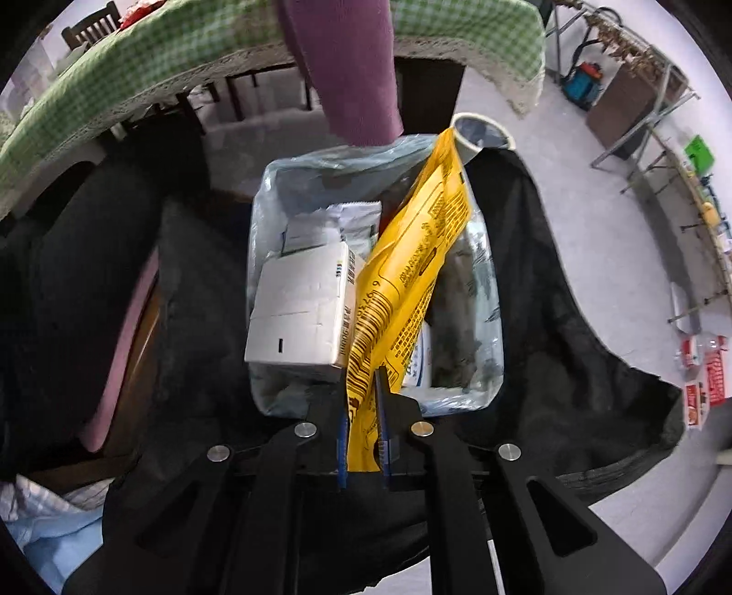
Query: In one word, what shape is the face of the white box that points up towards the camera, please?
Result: Rectangular
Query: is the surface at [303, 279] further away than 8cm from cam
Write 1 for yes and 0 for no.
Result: 1
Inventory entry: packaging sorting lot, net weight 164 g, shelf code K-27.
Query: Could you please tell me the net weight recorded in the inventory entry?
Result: The recorded net weight is 164 g.
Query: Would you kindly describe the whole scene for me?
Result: A black gripper is holding a yellow printed packet over an open container lined with translucent plastic, which also holds a white box and other packaging. Black fabric surrounds the container, and a table with a green and white checked cloth stands behind it. On the right, metal-framed racks and various items stand along a white wall.
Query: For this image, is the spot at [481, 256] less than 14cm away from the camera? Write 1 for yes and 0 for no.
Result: 0
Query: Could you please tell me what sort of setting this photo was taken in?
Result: It appears to be an indoor room with a pale floor and a table covered by a cloth.
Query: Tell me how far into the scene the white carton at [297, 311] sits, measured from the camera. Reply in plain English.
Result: It's roughly 16.7cm from the lens.
